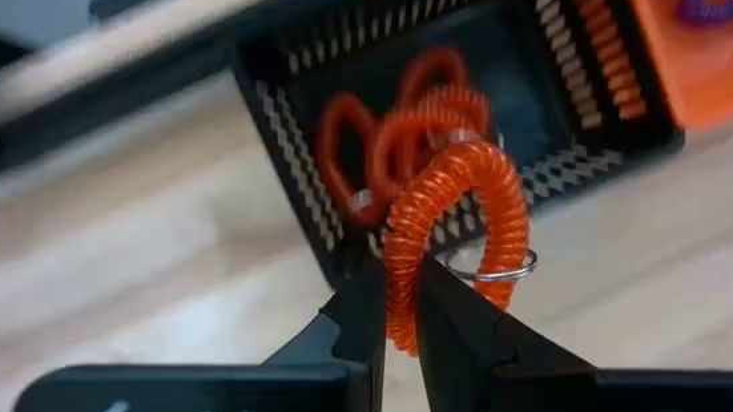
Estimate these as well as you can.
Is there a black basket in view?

Yes.

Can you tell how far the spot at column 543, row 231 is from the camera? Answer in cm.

Roughly 22.3cm.

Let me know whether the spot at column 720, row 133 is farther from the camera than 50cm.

No.

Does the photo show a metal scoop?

No.

